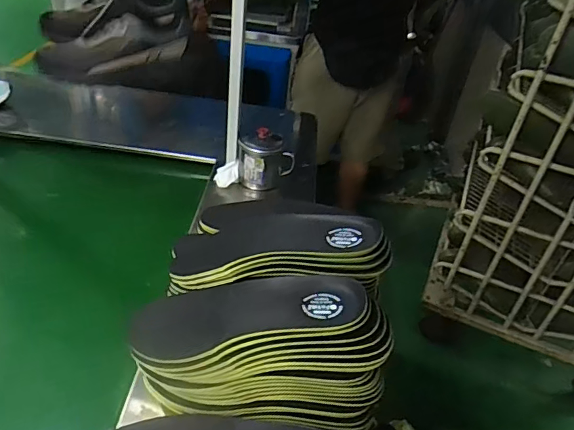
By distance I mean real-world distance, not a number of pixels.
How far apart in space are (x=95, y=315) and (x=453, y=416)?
1233 mm

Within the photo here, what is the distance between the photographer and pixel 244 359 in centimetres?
49.3

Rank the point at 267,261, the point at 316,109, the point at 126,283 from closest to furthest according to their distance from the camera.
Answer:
the point at 267,261
the point at 126,283
the point at 316,109

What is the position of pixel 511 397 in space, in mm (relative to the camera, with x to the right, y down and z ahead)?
(724, 590, 1513)

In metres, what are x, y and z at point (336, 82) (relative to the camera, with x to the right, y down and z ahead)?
(0.188, -0.499, 1.768)

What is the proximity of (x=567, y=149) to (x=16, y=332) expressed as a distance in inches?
49.70

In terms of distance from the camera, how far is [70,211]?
92.2 cm

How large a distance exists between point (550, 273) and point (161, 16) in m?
1.313

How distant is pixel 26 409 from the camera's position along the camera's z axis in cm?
59.7

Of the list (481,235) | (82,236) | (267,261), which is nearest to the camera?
(267,261)

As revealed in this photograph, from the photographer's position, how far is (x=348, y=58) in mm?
1700

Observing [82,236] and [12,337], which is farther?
[82,236]

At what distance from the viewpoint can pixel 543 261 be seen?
4.688 ft

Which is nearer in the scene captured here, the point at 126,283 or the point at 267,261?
the point at 267,261

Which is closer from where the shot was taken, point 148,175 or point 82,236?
point 82,236

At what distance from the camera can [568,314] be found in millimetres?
1491

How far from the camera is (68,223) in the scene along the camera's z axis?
88.7cm

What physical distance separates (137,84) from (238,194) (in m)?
1.017

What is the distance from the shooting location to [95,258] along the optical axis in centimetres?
80.4

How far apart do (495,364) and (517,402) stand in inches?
5.02

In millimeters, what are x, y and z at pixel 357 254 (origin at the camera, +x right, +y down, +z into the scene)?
(81, 45, 537)

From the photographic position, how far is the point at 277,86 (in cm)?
212.1

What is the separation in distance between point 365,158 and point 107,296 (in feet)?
4.388
